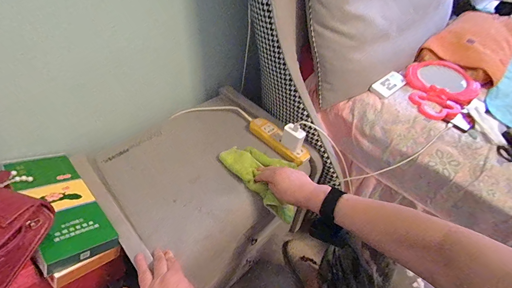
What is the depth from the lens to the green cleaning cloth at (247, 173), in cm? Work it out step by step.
Edge pixels: (222, 152), (293, 220)
Real span across the line of sight: about 23.1 cm
Span in the image = sqrt((293 - 222)^2 + (220 - 152)^2) = 98 px
Focal length: about 270 px
Depth = focal length * real span / span in the image = 270 * 23.1 / 98 = 63.6 cm
